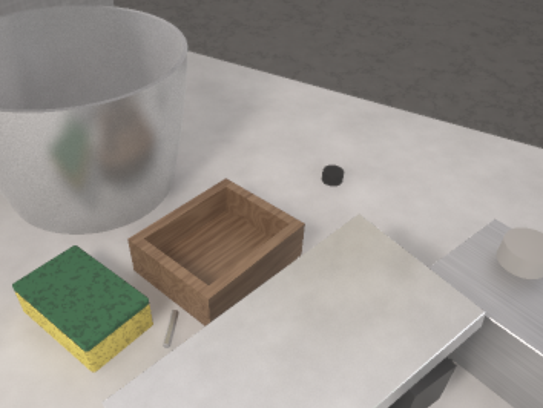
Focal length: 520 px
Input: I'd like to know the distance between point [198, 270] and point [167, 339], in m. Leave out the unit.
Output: 0.066
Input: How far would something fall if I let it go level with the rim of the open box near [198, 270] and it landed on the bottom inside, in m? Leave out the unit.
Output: 0.027
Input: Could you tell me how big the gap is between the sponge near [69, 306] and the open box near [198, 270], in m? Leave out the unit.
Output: 0.025
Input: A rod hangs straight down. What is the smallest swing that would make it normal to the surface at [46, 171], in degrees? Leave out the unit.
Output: 80
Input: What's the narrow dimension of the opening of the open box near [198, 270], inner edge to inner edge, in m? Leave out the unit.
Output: 0.071
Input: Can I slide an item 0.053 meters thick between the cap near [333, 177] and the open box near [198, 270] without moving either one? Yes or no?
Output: yes
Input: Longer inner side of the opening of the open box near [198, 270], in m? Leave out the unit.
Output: 0.091
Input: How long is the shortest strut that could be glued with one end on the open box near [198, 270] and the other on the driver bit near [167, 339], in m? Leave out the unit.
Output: 0.005
